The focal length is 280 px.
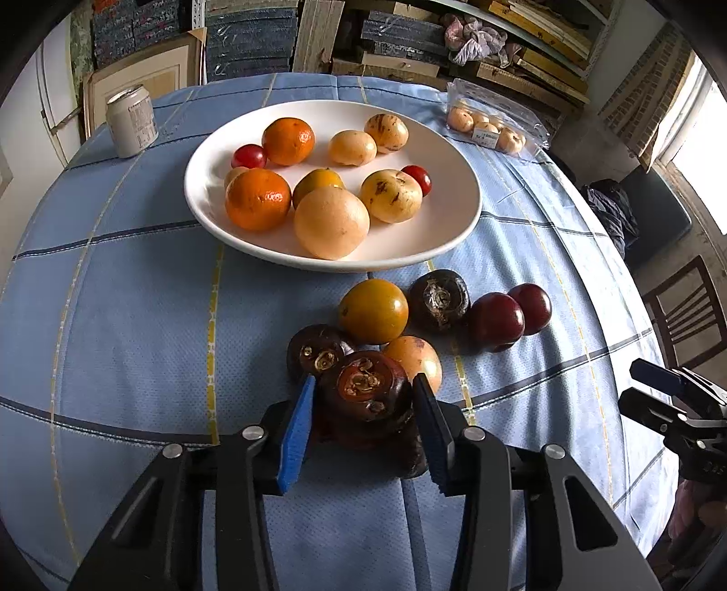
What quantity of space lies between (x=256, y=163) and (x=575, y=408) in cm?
33.8

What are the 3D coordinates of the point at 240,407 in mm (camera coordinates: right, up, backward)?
(-71, -55, -140)

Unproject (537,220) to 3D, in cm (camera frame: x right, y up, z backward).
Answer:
(20.7, 10.8, -27.9)

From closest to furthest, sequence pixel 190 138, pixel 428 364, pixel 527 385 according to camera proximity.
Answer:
1. pixel 428 364
2. pixel 527 385
3. pixel 190 138

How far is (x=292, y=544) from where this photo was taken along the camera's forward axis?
10.9 centimetres

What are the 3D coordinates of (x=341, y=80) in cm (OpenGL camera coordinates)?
(-4.4, 41.2, -37.8)

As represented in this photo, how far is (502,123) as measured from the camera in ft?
1.175

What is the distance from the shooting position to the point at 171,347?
0.145 meters

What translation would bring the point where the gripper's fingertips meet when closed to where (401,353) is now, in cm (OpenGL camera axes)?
(1.9, 1.2, -1.4)

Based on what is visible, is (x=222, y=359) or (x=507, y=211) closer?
(x=222, y=359)

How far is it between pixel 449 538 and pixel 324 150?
13.29 inches

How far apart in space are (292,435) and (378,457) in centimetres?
8.2

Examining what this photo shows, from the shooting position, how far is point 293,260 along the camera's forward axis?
0.145 m

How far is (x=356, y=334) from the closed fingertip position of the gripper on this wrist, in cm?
3.0

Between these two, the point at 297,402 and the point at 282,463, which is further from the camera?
the point at 297,402

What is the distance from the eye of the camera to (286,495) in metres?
0.123

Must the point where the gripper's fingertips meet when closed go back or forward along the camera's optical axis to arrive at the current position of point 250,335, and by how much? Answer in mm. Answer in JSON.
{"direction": "forward", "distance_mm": 29}

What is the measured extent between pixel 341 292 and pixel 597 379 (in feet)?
0.826

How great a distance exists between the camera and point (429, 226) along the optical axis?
21.3 centimetres

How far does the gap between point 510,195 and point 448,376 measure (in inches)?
9.95

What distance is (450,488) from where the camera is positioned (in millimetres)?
64

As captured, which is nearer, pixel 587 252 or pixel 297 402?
pixel 297 402

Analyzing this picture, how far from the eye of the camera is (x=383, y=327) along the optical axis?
0.149 m

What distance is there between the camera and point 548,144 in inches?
11.91

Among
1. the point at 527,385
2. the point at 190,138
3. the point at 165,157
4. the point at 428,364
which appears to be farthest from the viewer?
the point at 190,138

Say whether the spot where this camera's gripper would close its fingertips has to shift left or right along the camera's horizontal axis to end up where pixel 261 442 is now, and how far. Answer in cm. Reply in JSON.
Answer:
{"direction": "left", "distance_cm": 3.0}

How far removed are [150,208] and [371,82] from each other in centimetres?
43.9
